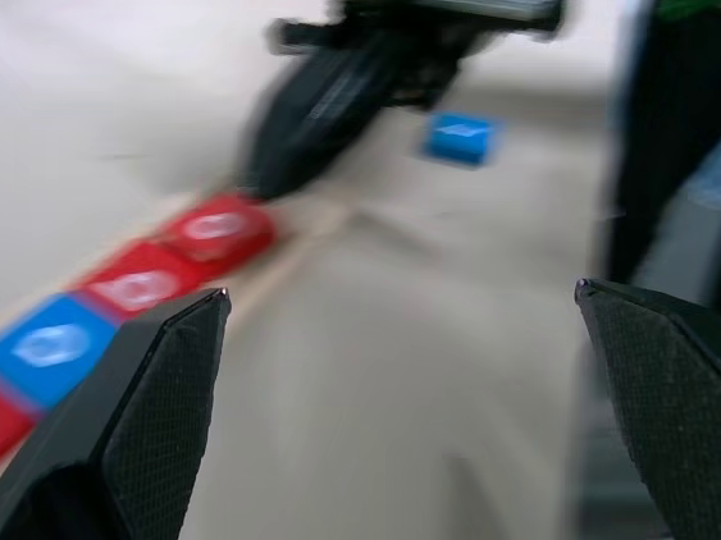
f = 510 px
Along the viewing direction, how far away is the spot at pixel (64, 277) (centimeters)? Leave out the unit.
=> 17
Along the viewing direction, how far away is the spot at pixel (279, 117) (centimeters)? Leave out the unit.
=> 16
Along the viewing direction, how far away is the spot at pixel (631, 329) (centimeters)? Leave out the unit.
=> 8
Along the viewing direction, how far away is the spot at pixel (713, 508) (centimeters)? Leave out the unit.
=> 6
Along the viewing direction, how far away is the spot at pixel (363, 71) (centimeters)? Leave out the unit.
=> 16
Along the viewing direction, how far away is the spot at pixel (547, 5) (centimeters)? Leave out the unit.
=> 15
